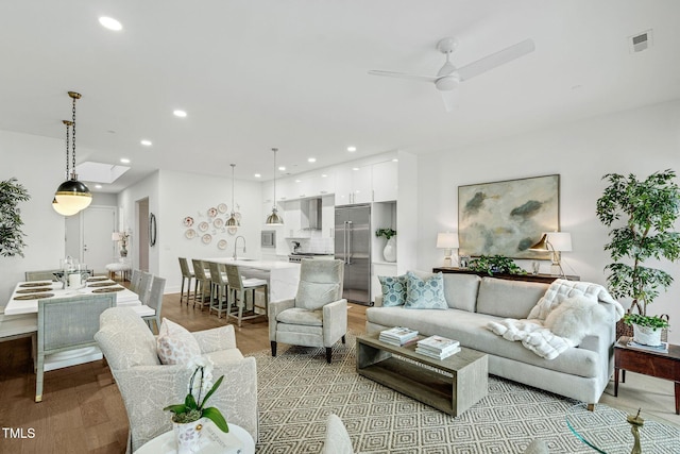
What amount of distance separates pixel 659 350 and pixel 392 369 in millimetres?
2092

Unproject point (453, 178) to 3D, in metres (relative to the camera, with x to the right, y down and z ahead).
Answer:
(2.01, -0.87, 5.83)

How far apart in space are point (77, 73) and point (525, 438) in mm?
4744

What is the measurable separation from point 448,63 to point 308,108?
1862 millimetres

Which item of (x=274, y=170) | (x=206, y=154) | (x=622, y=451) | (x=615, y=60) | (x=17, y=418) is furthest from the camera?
(x=274, y=170)

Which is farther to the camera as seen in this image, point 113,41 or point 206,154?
point 206,154

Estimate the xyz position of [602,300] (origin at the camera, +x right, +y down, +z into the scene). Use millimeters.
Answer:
(2383, 664, 2975)

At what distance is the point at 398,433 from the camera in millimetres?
2229

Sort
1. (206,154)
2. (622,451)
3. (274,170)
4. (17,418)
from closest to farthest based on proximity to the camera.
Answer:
(622,451)
(17,418)
(206,154)
(274,170)

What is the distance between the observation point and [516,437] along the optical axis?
2186 millimetres

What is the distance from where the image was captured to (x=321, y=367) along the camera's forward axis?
3.32m

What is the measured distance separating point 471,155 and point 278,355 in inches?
173

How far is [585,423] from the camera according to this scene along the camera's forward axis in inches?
91.6

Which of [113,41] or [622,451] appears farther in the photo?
[113,41]

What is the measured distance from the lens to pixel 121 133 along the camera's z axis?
15.9 feet

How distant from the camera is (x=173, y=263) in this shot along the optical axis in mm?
7641

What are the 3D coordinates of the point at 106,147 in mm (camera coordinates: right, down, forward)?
(-3980, -1360, 5602)

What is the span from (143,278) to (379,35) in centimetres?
369

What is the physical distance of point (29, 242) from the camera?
15.4 ft

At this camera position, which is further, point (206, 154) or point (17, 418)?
point (206, 154)

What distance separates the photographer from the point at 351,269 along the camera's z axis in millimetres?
6672

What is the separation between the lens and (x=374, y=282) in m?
6.30

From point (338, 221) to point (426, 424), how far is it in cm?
490
